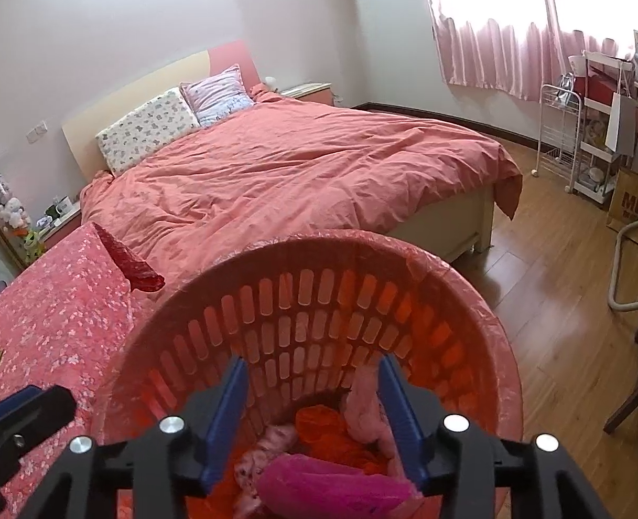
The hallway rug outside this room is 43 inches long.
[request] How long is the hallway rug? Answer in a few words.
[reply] 43 inches
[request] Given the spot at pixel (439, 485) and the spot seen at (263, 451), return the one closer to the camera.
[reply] The spot at pixel (439, 485)
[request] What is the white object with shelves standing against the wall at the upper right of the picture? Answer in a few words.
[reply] A white storage rack
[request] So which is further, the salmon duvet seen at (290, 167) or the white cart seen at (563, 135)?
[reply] The white cart
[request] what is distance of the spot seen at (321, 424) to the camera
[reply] 0.334 meters
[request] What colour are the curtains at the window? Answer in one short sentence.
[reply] The curtains are pink.
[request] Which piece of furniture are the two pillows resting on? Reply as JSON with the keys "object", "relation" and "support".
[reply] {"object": "two pillows", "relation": "on", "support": "bed"}
